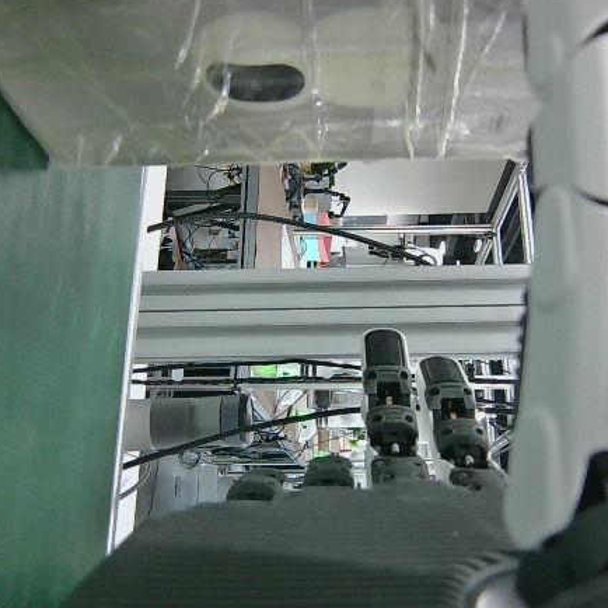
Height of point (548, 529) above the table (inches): 4
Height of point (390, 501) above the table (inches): 4
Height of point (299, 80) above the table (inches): 3
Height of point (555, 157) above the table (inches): 4
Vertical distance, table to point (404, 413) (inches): 4
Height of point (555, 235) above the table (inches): 4
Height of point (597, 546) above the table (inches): 5
